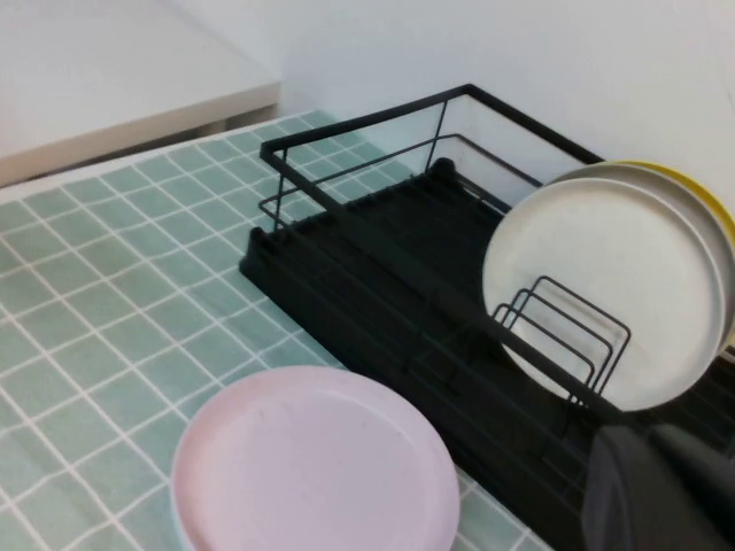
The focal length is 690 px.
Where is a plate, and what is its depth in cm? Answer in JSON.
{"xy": [304, 456], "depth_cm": 48.1}
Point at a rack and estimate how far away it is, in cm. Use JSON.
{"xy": [434, 343], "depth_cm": 55.5}
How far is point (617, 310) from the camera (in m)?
0.516
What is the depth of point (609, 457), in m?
0.103
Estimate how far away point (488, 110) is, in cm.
77.4
